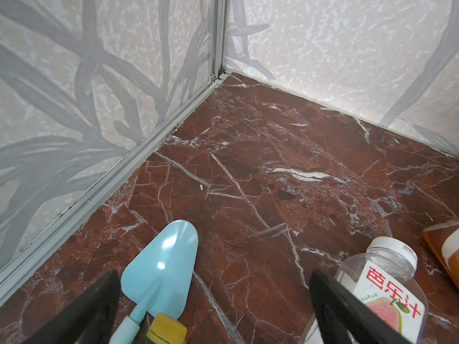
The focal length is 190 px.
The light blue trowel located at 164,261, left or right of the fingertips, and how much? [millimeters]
54 millimeters left, approximately.
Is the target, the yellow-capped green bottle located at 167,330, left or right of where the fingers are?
For the yellow-capped green bottle located at 167,330, it's left.
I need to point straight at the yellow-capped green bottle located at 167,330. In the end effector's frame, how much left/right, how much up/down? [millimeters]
The in-plane displacement from the gripper axis to the yellow-capped green bottle located at 167,330 amounts to 38 millimeters left and 92 millimeters down.
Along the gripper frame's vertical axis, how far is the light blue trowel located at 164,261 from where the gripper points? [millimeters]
For the arm to point straight at the light blue trowel located at 164,261, its up/down shift in the gripper's frame is 89 millimeters down.
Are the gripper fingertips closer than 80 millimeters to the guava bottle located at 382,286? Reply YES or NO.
NO
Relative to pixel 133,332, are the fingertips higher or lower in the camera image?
In the camera image, the fingertips appear higher than pixel 133,332.
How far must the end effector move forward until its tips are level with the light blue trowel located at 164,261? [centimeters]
Around 9 centimeters to go.
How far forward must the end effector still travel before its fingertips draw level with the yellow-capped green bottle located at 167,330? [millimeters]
It's 26 millimeters.
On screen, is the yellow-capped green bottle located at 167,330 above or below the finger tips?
In the picture, the yellow-capped green bottle located at 167,330 is below the finger tips.
